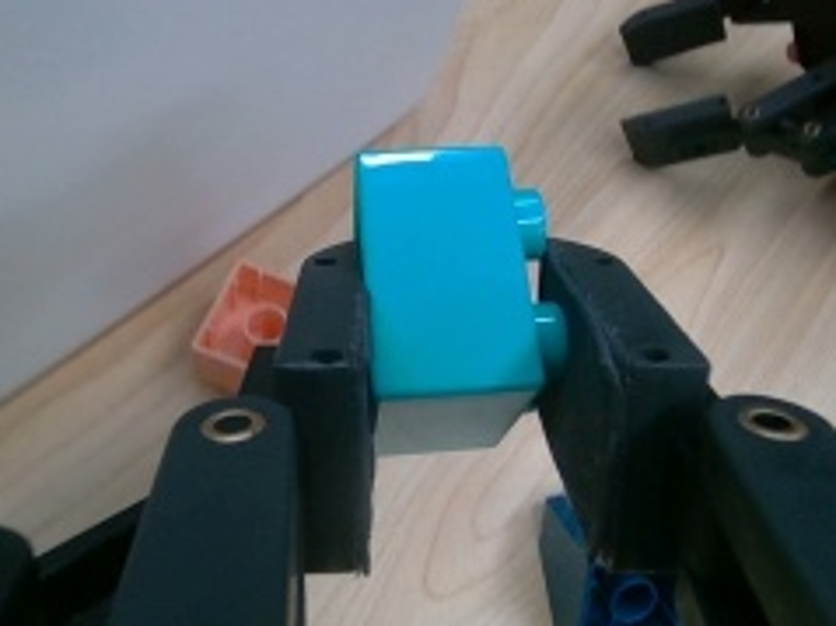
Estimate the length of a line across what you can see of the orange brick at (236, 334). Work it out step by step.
Real size ≈ 3.6 cm
Edges: (209, 382), (271, 273)
Size in the image = sqrt((271 - 209)^2 + (382 - 273)^2) = 125 px
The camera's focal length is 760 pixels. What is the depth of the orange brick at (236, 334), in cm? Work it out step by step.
Distance = focal length * real size / size in the image = 760 * 3.6 / 125 = 21.9 cm
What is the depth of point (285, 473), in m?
0.064
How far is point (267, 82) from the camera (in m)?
0.184
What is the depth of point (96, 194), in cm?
16.4
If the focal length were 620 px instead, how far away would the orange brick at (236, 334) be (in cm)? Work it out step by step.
Distance = focal length * real size / size in the image = 620 * 3.6 / 125 = 17.9 cm
